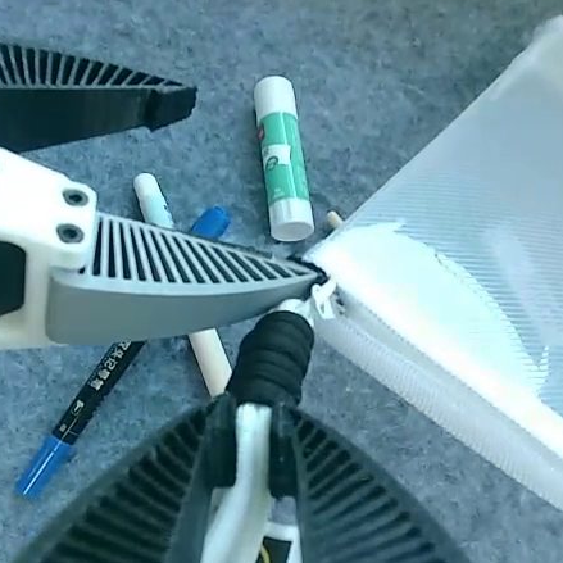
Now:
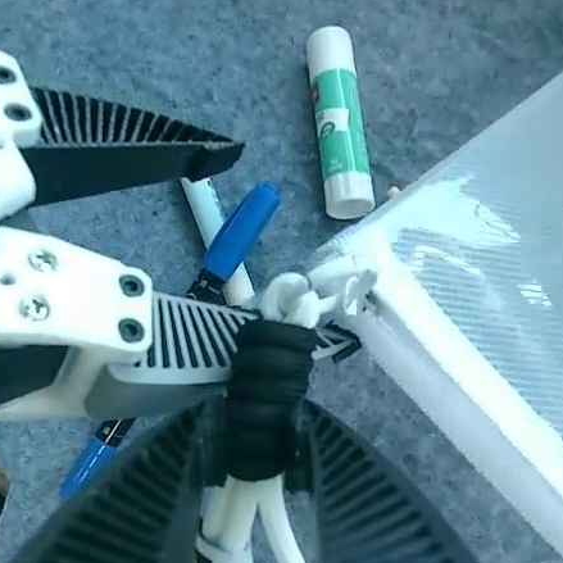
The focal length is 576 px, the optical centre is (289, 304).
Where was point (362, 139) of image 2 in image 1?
[302, 171]
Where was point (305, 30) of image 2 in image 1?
[254, 79]
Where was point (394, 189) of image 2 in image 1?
[333, 214]
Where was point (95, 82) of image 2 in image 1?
hidden
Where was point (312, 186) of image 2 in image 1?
[258, 212]
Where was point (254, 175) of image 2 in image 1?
[206, 201]
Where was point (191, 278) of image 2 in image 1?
hidden
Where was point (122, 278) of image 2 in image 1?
moved
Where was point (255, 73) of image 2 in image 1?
[209, 114]
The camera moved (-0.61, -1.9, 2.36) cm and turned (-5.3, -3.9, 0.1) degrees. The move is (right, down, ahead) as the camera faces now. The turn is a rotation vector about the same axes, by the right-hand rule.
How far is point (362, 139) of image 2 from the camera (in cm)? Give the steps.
Match in image 1: (302, 171)
Lens distortion: small
With the camera's turn undone = (302, 171) rotated by (5.3, 3.9, -0.1) degrees = (342, 113)
Shift in y = 113 − 139 = -26 px
Pixels from centre = 113 − 304 = -191 px
Depth = (focal length × move down − pixels from centre × move ahead) ÷ shift = (576 × (-1.9) − (-191) × 2.36) ÷ (-26) = (-1094.4 − (-450.76)) ÷ (-26) = -643.64 ÷ (-26) = 24.8 cm
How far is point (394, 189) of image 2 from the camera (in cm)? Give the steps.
Match in image 1: (333, 214)
Lens distortion: small
With the camera's turn undone = (333, 214) rotated by (5.3, 3.9, -0.1) degrees = (374, 157)
Shift in y = 157 − 189 = -32 px
Pixels from centre = 157 − 304 = -147 px
Depth = (focal length × move down − pixels from centre × move ahead) ÷ shift = (576 × (-1.9) − (-147) × 2.36) ÷ (-32) = (-1094.4 − (-346.92)) ÷ (-32) = -747.48 ÷ (-32) = 23.4 cm
